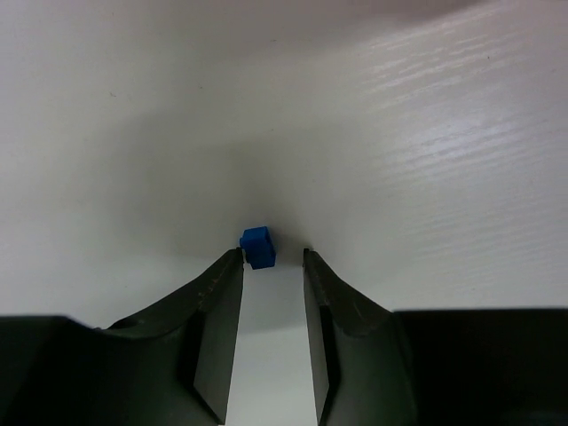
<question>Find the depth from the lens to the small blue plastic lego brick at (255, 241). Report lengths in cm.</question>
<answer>Roughly 13.9 cm.</answer>
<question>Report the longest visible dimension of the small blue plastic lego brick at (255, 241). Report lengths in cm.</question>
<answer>Roughly 1.8 cm.</answer>
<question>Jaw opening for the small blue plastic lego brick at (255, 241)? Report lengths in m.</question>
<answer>Roughly 0.012 m.</answer>
